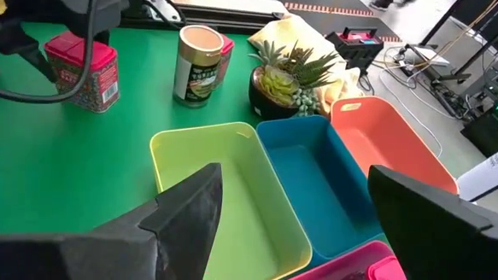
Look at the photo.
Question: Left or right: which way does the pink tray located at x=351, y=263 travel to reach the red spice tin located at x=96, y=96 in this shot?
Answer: left

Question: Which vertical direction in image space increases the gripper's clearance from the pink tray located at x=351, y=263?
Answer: up

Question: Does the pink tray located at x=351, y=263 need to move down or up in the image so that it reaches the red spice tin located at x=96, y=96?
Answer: up

